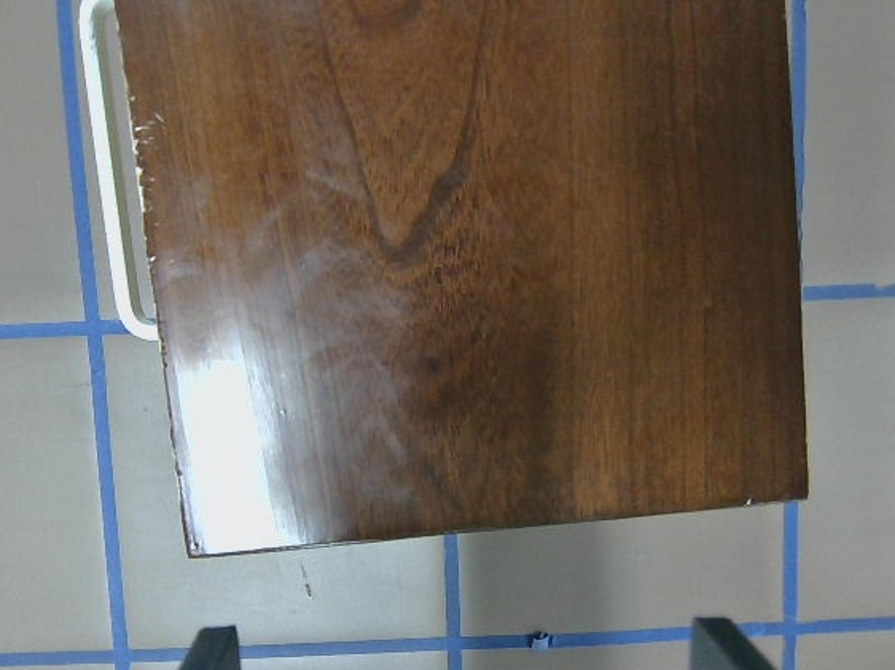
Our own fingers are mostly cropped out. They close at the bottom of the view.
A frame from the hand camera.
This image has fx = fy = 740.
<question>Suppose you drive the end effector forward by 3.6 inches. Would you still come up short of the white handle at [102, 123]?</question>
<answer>yep</answer>
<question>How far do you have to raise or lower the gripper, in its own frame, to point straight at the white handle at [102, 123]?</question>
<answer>6.0 inches up</answer>
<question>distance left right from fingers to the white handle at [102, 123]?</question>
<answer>6.0 inches to the left</answer>
